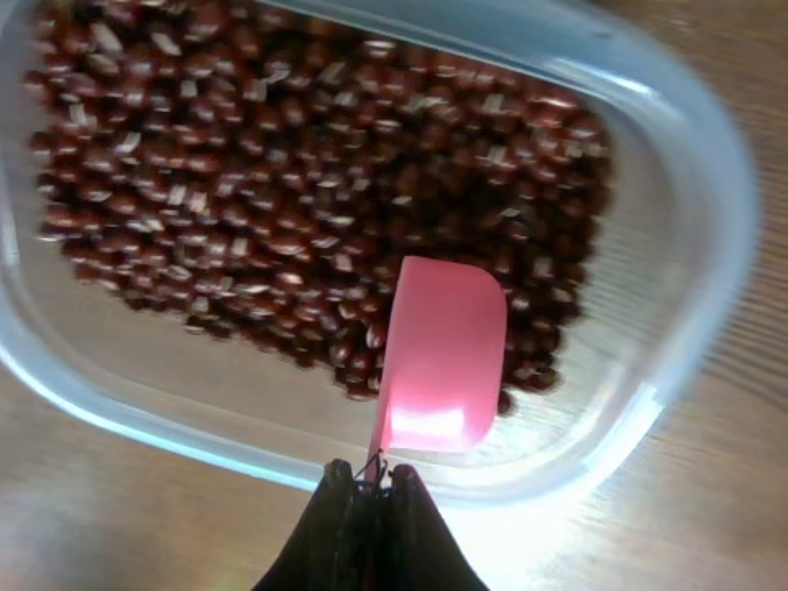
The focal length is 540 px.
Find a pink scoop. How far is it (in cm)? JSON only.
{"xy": [442, 371], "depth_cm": 11.2}
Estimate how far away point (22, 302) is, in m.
0.129
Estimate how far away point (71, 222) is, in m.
0.130
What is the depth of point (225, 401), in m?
0.231
